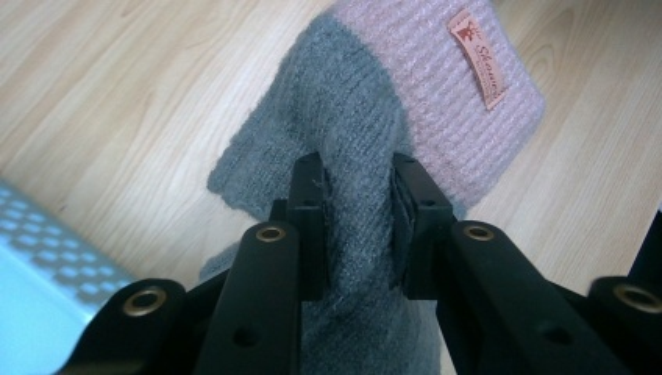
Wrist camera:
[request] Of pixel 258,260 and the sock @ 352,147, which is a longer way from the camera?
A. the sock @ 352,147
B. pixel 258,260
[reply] A
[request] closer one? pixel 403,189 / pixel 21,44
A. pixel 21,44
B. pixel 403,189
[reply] B
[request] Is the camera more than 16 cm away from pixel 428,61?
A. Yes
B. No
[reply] B
